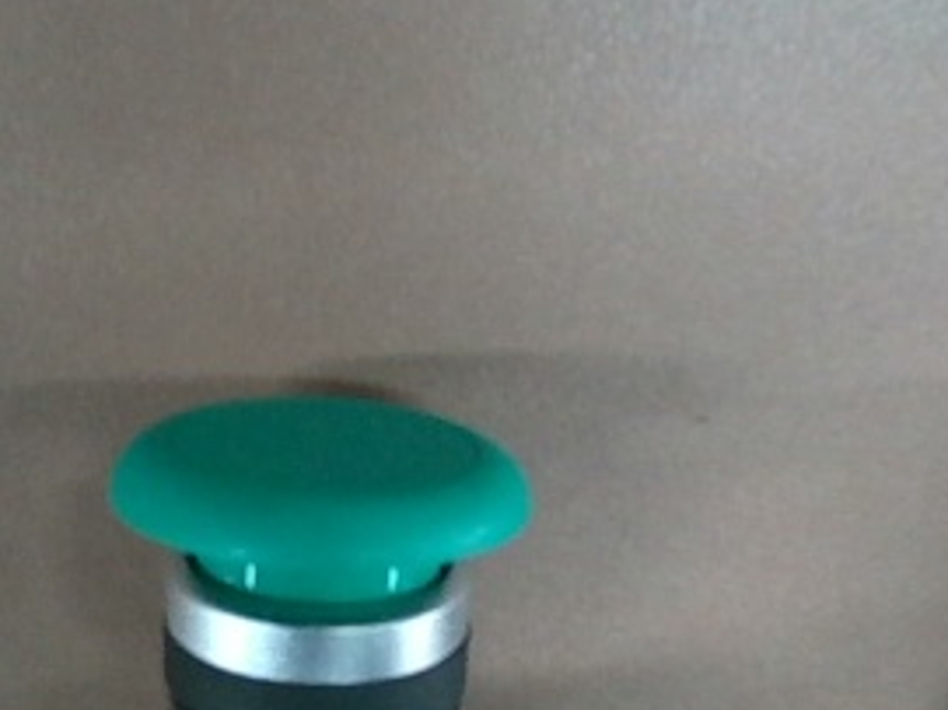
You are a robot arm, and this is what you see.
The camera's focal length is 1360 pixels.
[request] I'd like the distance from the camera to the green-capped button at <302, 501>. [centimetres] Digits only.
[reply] 11.7
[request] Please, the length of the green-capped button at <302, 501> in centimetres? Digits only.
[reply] 3.7
